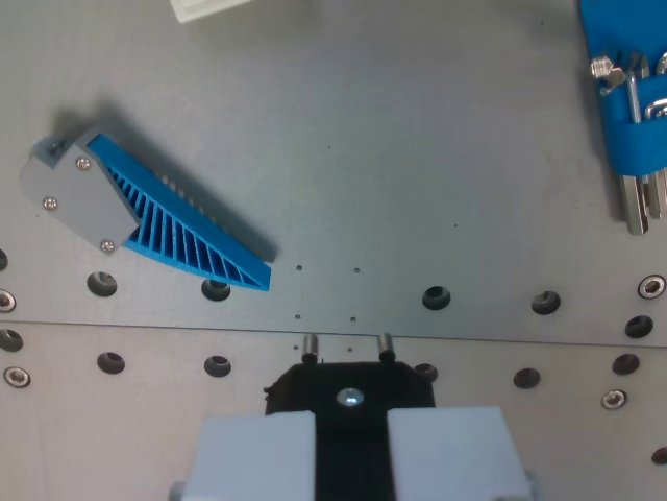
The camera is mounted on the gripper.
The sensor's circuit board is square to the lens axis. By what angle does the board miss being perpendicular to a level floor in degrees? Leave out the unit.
63
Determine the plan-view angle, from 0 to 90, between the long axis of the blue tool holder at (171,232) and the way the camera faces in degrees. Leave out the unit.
44
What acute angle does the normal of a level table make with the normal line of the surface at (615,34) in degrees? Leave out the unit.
11
